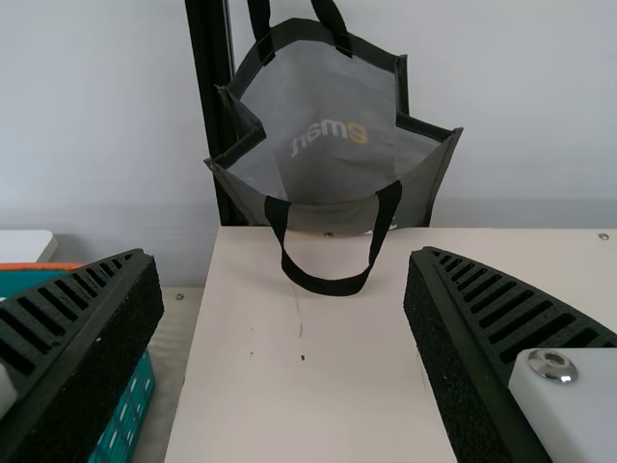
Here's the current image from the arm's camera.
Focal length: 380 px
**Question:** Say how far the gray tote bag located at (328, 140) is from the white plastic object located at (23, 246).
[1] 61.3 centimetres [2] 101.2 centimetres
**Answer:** 1

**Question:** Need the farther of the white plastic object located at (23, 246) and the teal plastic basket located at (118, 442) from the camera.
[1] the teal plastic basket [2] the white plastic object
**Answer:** 2

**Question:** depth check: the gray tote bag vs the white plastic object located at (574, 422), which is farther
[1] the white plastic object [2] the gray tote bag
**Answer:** 2

